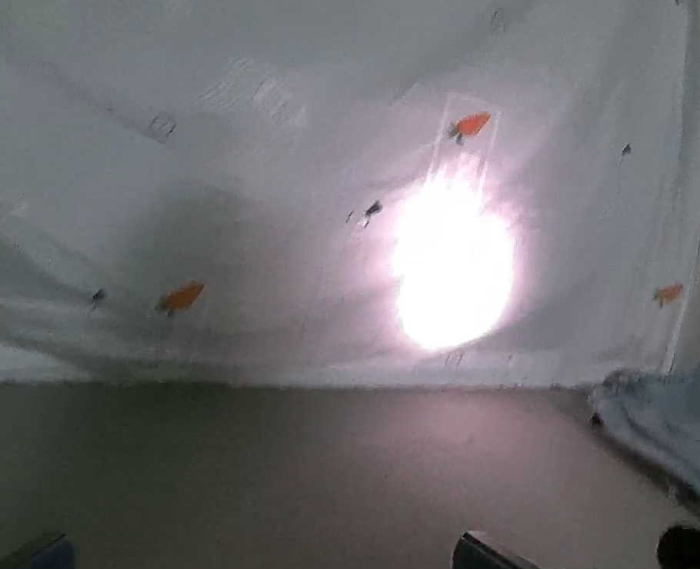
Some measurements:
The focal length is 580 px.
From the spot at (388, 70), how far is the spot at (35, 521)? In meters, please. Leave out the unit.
0.718
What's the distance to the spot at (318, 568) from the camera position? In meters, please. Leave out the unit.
0.484
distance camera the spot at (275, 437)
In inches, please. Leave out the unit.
28.1
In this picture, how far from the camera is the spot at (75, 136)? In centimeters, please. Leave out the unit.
71.4
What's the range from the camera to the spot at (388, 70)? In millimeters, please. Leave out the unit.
771
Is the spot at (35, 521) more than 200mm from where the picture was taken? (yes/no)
Yes.
